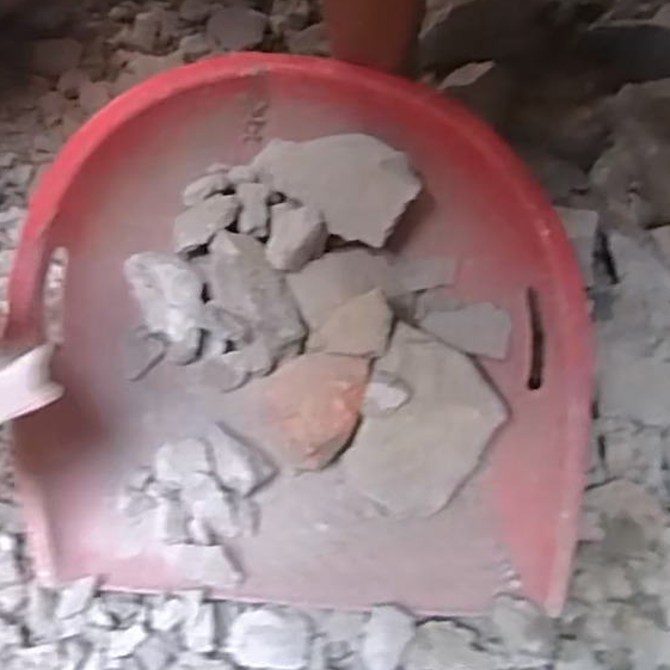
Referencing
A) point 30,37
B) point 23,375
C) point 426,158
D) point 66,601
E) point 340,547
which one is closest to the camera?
point 23,375

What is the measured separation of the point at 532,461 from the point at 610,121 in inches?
21.94

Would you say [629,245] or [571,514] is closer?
[571,514]

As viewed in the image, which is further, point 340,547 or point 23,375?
point 340,547

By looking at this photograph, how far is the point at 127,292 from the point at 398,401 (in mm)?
237

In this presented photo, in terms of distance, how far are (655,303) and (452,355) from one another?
1.122ft

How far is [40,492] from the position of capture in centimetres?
51.2

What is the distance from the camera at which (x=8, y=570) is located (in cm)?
50.2

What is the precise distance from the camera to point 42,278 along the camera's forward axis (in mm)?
554

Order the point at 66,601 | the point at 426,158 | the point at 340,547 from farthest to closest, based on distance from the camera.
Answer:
1. the point at 426,158
2. the point at 340,547
3. the point at 66,601

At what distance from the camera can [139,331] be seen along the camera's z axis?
2.041ft

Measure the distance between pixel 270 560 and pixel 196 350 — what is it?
178 millimetres

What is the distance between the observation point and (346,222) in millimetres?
632

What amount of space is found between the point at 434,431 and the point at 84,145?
345 millimetres

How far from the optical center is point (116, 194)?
2.027ft

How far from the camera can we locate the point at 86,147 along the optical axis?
57.2cm

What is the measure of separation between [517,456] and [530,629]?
130 millimetres

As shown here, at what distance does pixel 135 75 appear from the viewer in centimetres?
98.5

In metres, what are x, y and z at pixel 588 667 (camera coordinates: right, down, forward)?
(0.168, 0.223, 0.573)

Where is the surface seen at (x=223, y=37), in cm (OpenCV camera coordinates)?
(-15.4, -41.2, 103.7)

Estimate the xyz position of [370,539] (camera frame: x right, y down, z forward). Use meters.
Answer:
(0.024, 0.152, 0.606)

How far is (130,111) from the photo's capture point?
589mm

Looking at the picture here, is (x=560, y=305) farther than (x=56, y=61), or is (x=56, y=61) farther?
(x=56, y=61)
